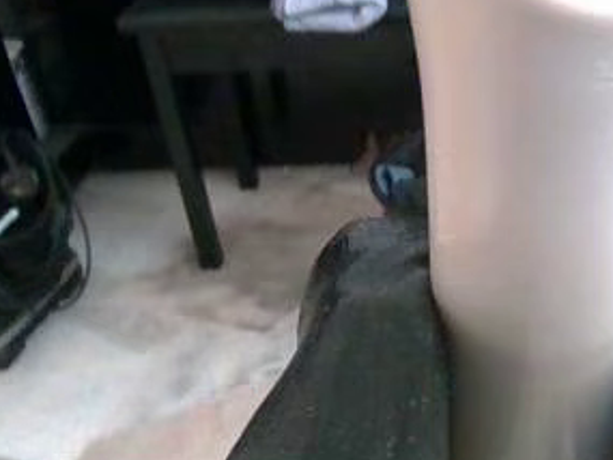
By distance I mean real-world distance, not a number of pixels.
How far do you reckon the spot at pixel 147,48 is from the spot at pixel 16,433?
52.7 cm
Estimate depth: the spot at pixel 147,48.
124.0 cm
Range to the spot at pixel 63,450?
116.8 cm
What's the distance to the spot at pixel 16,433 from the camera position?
120.4 cm
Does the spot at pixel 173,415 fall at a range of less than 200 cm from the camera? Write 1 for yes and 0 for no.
1
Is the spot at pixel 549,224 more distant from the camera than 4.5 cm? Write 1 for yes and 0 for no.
1
